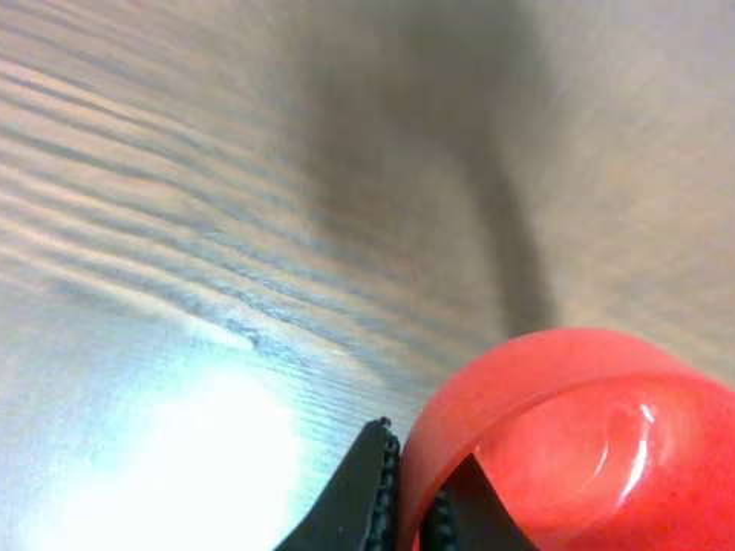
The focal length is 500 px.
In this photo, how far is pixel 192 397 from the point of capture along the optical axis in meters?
0.220

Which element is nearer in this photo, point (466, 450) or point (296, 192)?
point (466, 450)

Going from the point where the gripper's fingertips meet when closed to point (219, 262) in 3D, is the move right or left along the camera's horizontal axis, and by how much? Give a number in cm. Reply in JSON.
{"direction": "left", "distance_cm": 7.0}

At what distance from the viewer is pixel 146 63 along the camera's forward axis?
212 millimetres

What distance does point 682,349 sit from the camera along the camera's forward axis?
24.2 centimetres

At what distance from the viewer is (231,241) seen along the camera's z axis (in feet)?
0.717

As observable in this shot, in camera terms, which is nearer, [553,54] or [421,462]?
[421,462]

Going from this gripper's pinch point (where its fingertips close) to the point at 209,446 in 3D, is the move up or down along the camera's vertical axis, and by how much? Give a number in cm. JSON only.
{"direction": "down", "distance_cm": 4.0}

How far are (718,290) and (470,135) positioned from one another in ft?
0.506

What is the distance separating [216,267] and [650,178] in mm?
210

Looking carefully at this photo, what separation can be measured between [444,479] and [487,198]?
177 millimetres

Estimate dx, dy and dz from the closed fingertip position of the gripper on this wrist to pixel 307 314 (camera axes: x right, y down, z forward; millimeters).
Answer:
(-34, -17, 128)

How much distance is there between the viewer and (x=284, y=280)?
0.221 m

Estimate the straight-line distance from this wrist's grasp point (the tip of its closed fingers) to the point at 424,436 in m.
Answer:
0.014

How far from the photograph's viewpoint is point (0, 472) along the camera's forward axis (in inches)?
8.48

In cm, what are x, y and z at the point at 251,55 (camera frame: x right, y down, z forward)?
(-4.8, -9.3, 21.5)

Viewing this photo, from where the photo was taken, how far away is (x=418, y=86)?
0.728 feet

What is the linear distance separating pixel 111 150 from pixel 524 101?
18.1cm

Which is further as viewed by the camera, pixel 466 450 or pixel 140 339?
pixel 140 339

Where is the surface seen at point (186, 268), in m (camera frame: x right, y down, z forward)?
(-0.076, -0.003, 0.217)

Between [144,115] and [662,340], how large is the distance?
0.861 ft

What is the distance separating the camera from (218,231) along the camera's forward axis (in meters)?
0.218

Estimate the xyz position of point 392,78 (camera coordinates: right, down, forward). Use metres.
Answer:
(0.012, -0.088, 0.221)

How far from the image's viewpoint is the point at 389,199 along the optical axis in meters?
0.224

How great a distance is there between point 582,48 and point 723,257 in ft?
0.426
